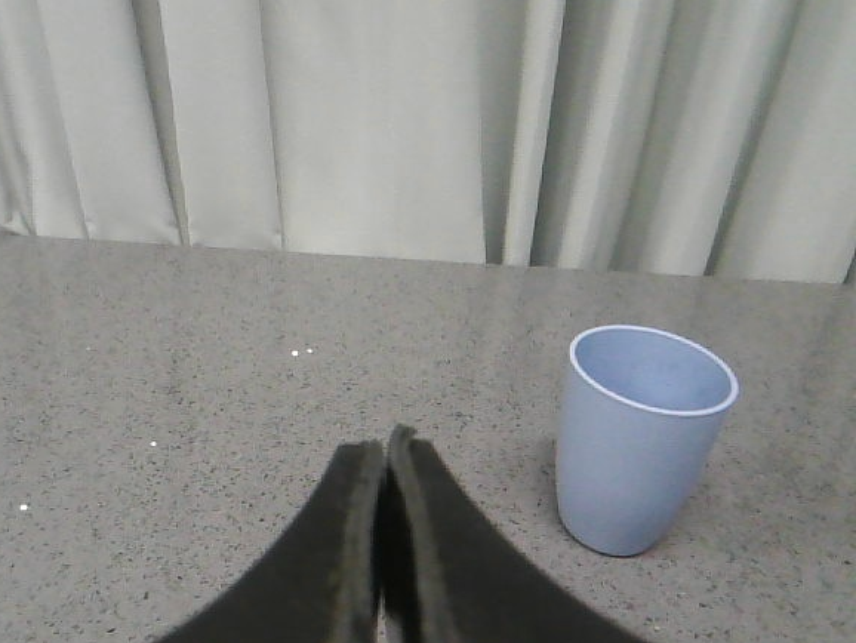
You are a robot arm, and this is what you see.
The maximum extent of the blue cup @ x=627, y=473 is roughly 0.120m.
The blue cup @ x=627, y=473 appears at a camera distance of 0.349m.
